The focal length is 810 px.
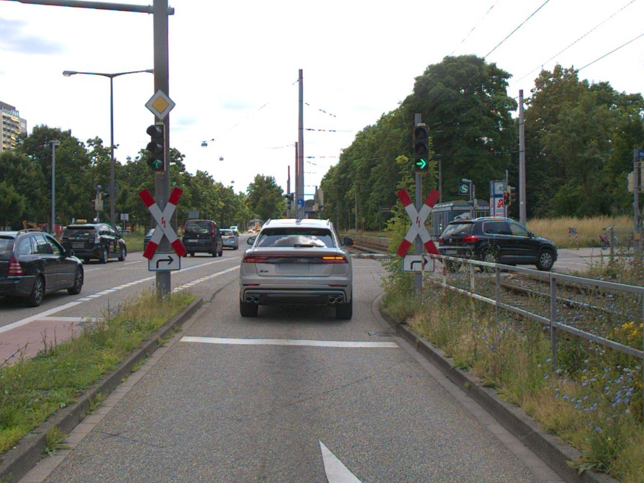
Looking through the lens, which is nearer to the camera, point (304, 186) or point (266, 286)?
point (266, 286)

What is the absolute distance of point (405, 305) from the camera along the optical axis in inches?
510

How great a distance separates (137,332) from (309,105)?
4181 centimetres

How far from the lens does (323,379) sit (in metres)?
8.73

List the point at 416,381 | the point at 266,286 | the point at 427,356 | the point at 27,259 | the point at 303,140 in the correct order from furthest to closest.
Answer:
1. the point at 303,140
2. the point at 27,259
3. the point at 266,286
4. the point at 427,356
5. the point at 416,381

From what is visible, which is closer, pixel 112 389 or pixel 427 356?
pixel 112 389

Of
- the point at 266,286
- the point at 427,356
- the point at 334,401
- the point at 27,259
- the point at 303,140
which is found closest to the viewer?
the point at 334,401

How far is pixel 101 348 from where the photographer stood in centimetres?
934

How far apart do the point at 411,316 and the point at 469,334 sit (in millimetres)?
3029

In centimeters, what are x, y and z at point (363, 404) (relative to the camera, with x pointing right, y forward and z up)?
(37, 743, -141)

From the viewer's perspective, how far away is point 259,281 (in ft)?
43.9

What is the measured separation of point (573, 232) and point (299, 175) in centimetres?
1673

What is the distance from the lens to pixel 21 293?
581 inches

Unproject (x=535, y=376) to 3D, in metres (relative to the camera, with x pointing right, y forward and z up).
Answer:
(1.82, 7.01, -1.10)

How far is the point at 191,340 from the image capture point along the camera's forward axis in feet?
36.9

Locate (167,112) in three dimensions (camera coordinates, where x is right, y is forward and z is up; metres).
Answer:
(-2.83, 14.83, 2.26)

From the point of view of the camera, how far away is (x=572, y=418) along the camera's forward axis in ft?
19.6

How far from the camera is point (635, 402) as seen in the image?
575 cm

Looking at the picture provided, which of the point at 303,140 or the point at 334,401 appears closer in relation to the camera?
the point at 334,401

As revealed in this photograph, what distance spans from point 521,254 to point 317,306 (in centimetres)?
1380

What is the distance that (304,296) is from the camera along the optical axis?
43.6 feet

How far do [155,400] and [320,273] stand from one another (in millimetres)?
6285

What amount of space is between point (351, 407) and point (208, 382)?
70.2 inches
